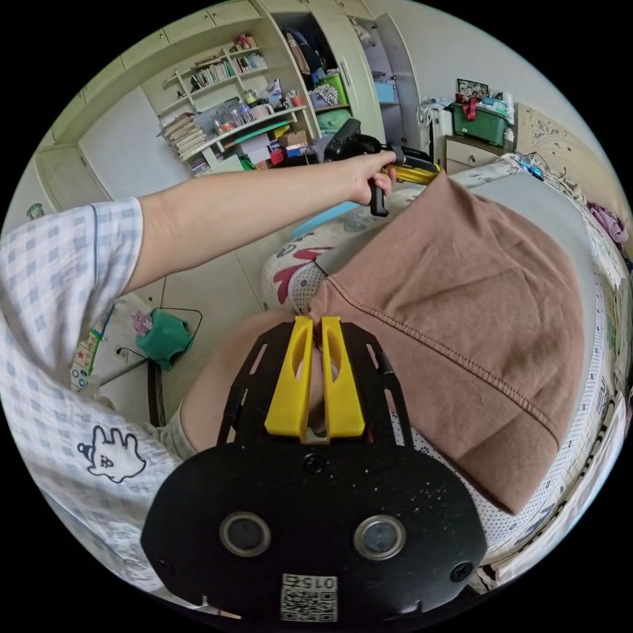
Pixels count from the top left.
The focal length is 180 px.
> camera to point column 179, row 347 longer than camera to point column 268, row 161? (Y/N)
N
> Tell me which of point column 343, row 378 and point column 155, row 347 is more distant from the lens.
Seen from the camera, of point column 343, row 378 and point column 155, row 347 the further one is point column 155, row 347.
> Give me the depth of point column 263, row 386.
In this image, the depth of point column 263, row 386 is roughly 2.9 in.
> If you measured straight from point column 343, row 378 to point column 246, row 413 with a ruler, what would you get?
Going straight from point column 343, row 378 to point column 246, row 413 covers 1.7 in.
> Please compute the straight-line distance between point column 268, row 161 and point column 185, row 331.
The segment joining point column 268, row 161 and point column 185, row 331 has a length of 80.9 in.
